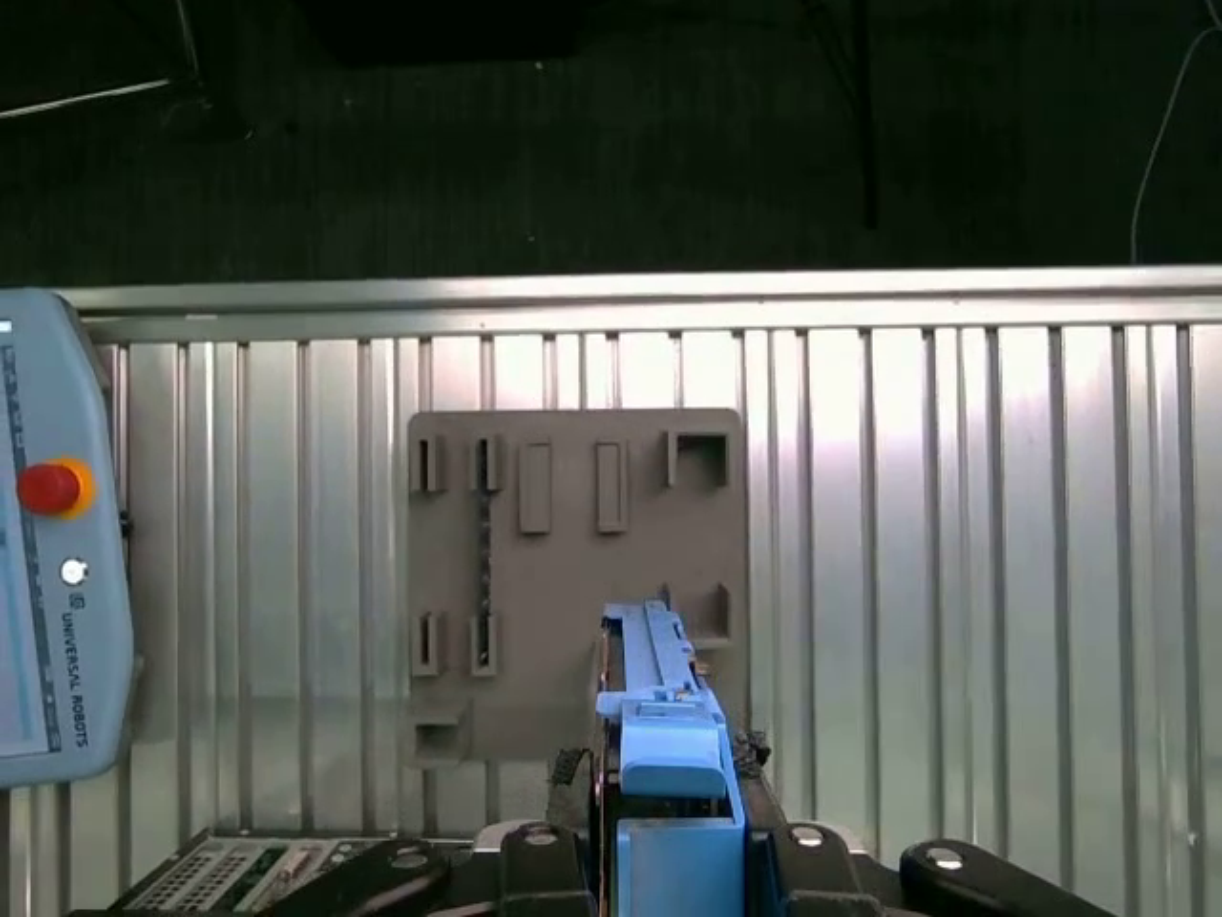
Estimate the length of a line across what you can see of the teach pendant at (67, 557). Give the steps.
Physical size ≈ 28.5 cm
Opposite edges: (67, 302), (67, 780)
Size in pixels = 780 - 302 = 478 px
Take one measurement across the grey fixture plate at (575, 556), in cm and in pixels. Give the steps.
Physical size ≈ 21.1 cm
Opposite edges: (407, 589), (747, 585)
Size in pixels = √((747 - 407)² + (589 - 585)²) = 340 px
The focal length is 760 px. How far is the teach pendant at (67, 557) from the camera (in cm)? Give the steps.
Depth = focal length · physical size / size in pixels = 760 · 28.5 / 478 = 45.3 cm
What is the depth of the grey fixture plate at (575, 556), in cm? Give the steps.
Depth = focal length · physical size / size in pixels = 760 · 21.1 / 340 = 47.2 cm
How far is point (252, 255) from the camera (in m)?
1.318
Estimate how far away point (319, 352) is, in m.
0.480
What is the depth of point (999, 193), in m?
1.285
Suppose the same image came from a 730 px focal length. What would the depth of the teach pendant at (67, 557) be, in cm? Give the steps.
Depth = focal length · physical size / size in pixels = 730 · 28.5 / 478 = 43.5 cm
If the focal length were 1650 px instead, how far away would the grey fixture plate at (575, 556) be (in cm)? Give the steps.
Depth = focal length · physical size / size in pixels = 1650 · 21.1 / 340 = 102.4 cm
